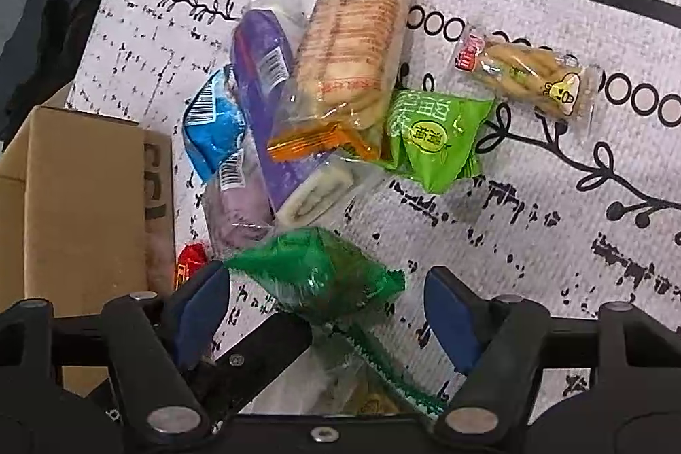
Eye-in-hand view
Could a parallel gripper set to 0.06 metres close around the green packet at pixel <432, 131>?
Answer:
Yes.
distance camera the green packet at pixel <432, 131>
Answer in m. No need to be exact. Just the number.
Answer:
0.17
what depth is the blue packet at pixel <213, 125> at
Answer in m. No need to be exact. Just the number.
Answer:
0.27
